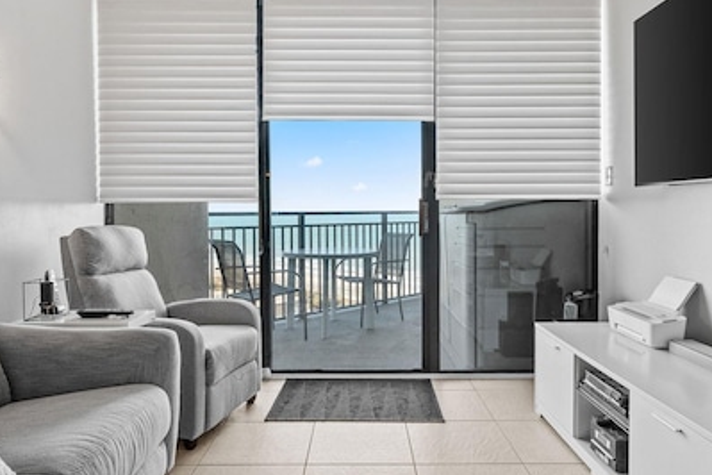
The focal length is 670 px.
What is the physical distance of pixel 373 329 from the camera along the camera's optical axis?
4592 mm

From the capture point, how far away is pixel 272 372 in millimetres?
4409

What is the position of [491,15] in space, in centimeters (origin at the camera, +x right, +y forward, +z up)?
(86, 416, 140)

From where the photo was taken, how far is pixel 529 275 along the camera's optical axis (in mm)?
4402

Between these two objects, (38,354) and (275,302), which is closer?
(38,354)

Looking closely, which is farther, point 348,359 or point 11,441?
point 348,359

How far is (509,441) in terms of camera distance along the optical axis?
3.22 m

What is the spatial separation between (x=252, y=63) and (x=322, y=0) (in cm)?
59

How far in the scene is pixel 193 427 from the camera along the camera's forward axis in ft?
9.91

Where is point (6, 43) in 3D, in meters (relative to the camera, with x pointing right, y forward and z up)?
(-1.67, 3.17, 0.93)

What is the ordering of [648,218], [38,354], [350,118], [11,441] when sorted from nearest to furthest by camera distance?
[11,441], [38,354], [648,218], [350,118]

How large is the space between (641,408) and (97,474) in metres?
1.77

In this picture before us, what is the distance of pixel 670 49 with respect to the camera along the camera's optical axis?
2.92 meters

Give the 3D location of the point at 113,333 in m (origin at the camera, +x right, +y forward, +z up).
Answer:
(-0.89, 2.46, -0.35)

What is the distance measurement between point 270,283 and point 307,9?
5.79 feet

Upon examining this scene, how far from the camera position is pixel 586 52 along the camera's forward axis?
4165 millimetres

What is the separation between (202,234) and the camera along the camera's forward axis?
4.40 m

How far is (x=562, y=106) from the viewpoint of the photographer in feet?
13.7

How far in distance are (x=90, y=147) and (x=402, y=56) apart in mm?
2042

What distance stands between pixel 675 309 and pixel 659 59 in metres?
1.14

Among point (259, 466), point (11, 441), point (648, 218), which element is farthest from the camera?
point (648, 218)

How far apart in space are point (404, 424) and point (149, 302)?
1535 millimetres

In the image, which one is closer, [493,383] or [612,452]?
[612,452]
